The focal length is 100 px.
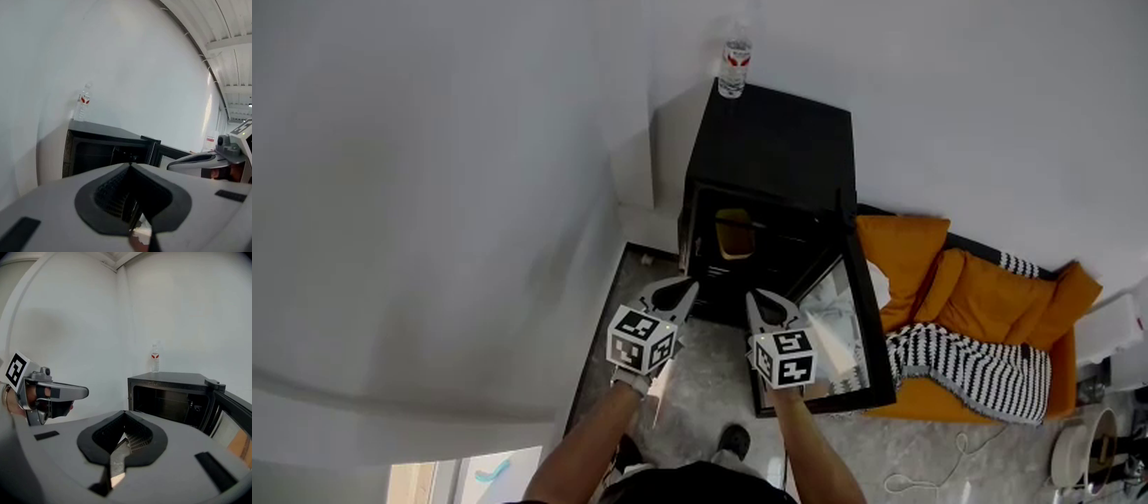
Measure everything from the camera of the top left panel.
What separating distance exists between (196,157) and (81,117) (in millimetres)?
564

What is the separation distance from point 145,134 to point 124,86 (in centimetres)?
48.0

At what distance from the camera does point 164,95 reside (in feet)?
3.122

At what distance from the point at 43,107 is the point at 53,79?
0.576ft

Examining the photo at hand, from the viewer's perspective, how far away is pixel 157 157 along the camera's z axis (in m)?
0.411

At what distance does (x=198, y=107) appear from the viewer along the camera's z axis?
1.461 m

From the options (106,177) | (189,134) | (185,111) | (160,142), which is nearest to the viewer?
(106,177)

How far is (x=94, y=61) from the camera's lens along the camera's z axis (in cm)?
56.0

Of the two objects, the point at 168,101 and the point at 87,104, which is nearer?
the point at 87,104

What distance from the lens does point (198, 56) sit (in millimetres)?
1314

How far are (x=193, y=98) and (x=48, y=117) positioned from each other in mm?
1807

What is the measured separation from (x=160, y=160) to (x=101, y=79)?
2.021 feet

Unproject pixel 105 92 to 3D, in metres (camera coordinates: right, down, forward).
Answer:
(-0.148, -0.236, 0.646)

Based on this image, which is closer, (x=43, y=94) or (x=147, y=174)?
(x=147, y=174)

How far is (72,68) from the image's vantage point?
1.651ft

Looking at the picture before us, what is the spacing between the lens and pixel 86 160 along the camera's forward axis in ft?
1.982

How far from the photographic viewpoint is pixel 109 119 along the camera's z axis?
698mm

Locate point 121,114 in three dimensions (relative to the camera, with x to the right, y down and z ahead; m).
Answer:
(-0.032, -0.087, 0.744)

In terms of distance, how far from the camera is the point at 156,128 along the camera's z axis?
0.965 m

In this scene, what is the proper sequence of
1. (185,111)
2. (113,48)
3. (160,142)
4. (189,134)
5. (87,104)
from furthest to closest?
(189,134)
(185,111)
(113,48)
(87,104)
(160,142)

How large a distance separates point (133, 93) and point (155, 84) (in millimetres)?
286

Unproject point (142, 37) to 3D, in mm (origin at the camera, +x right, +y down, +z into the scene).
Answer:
(160, -838, 695)

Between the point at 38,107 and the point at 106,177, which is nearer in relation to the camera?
the point at 106,177
